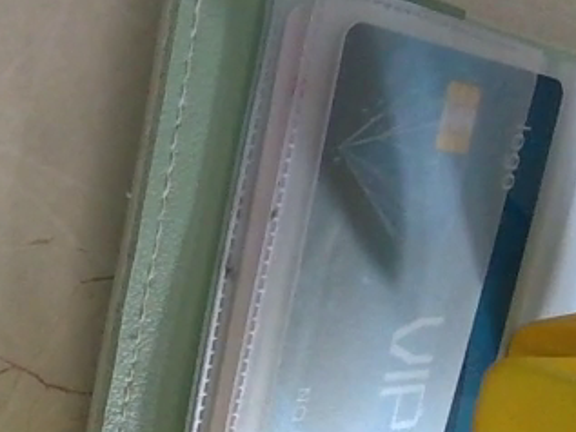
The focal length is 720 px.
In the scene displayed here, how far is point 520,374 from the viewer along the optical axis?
11.5 centimetres

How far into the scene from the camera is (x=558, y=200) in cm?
14.5

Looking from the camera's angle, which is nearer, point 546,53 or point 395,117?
point 395,117

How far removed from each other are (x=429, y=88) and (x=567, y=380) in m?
0.046

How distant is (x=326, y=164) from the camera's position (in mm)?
104

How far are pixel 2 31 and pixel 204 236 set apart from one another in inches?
1.47

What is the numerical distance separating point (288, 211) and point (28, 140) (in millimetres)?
37

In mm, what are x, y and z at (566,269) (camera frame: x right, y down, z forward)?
(54, 11, 152)

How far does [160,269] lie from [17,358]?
23 mm

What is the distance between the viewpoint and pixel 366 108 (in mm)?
106

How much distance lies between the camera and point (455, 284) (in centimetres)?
12.8

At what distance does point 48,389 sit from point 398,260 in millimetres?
58

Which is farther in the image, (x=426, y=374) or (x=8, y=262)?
(x=426, y=374)

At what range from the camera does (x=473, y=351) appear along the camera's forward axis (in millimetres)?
136

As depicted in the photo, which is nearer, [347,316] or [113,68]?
[113,68]

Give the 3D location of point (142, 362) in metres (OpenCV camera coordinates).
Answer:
(-0.020, 0.020, 0.098)

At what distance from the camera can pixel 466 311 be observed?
0.432 ft

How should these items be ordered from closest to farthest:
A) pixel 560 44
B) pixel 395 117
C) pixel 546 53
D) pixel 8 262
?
pixel 8 262
pixel 395 117
pixel 546 53
pixel 560 44

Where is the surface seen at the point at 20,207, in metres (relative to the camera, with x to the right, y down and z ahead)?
(-0.034, -0.001, 0.088)

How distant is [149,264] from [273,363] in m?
0.025

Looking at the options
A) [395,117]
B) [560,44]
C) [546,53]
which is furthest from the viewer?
[560,44]

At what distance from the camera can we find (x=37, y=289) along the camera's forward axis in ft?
0.298

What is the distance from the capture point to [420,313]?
124mm
